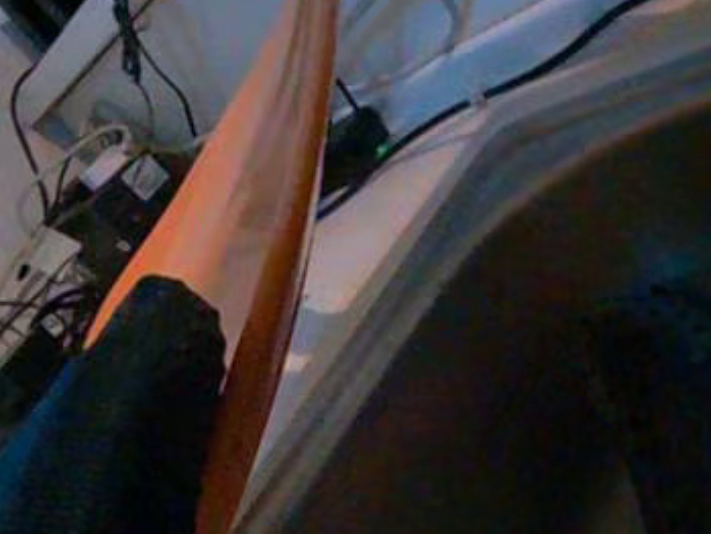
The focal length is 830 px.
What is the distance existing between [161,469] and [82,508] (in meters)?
0.013

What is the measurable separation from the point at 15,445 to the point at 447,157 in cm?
46.0

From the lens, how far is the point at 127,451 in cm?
6.7

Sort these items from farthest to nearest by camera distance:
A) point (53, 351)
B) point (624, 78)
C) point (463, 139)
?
point (53, 351) > point (463, 139) > point (624, 78)

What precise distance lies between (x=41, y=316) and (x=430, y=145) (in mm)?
397

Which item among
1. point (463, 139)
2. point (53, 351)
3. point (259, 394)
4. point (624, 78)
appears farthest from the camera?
point (53, 351)

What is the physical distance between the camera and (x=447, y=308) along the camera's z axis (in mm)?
415

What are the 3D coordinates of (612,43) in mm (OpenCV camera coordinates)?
(145, -126, 458)

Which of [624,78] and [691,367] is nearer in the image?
[691,367]

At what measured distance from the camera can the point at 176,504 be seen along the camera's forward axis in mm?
76

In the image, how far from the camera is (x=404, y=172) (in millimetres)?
551

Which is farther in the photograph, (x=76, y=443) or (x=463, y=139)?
(x=463, y=139)

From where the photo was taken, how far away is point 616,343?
0.094 m

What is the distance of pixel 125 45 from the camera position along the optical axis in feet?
2.073

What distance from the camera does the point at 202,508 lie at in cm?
9.0

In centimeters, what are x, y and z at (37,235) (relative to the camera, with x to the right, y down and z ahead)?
(-32.4, -3.2, 83.4)

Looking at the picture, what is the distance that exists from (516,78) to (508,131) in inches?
2.34

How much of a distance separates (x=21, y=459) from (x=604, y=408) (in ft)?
0.206

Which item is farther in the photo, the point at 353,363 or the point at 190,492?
the point at 353,363

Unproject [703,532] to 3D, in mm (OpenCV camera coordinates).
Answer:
(32, 25, 76)

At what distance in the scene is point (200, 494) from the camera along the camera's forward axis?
87 millimetres

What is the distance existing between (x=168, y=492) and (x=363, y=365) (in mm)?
336

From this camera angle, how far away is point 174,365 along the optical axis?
0.082 metres
